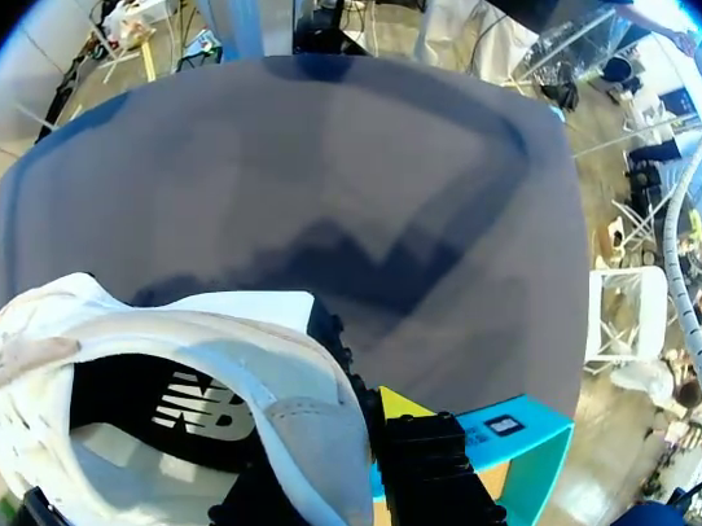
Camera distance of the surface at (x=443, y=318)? 38.9cm.
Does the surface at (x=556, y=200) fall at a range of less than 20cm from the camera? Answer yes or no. no
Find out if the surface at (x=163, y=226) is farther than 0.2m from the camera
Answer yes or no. yes
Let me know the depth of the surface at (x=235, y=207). Roughly 35.3cm.
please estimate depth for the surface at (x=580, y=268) Maybe 44.9cm.
